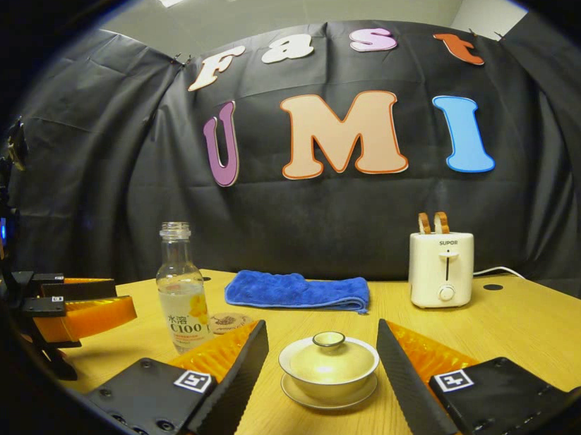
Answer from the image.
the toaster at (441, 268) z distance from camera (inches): 14.0
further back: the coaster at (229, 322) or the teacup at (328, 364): coaster
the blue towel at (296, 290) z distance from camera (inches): 19.5
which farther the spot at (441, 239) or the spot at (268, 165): spot at (268, 165)
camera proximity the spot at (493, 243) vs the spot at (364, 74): spot at (493, 243)
